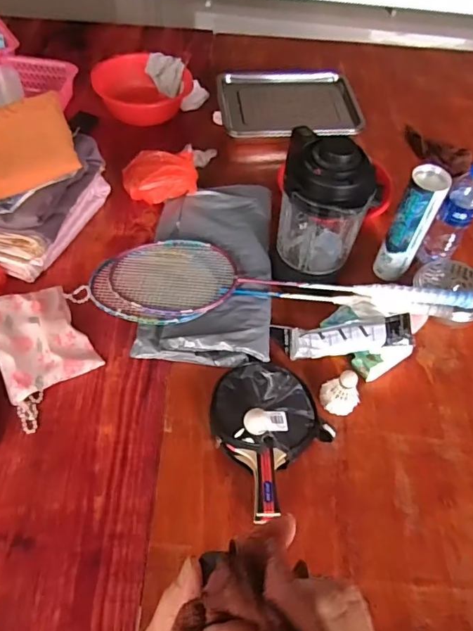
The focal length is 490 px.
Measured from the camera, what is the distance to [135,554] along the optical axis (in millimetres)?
691

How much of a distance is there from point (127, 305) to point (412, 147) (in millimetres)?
830

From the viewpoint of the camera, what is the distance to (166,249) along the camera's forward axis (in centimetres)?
96.8

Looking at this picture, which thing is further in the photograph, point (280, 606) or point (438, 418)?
point (438, 418)

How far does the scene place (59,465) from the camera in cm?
73.5

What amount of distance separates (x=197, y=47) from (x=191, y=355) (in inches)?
43.38

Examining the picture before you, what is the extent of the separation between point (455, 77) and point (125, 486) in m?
1.395

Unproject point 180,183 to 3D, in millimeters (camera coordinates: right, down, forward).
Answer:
(-118, -279, 1056)

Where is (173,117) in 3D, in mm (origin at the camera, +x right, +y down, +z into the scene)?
(-162, -504, 1277)

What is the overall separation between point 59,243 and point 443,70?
1.196 metres

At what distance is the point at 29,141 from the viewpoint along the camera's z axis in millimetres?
888

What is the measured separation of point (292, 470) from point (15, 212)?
2.122ft

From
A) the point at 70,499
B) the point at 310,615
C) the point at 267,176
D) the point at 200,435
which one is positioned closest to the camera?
the point at 310,615

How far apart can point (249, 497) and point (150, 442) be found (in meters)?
0.179

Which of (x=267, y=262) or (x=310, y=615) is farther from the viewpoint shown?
(x=267, y=262)

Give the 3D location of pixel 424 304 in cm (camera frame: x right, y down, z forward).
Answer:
(33.1, -1.8, 86.9)

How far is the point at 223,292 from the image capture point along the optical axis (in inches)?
34.97

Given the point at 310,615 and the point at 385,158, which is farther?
the point at 385,158

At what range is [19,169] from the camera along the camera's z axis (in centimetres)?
88.2

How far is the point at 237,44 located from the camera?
1.528m

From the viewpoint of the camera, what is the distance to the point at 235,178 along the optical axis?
1.169 m

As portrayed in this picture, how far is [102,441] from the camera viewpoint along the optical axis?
765 mm

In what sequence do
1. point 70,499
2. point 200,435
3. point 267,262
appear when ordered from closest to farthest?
point 70,499, point 200,435, point 267,262
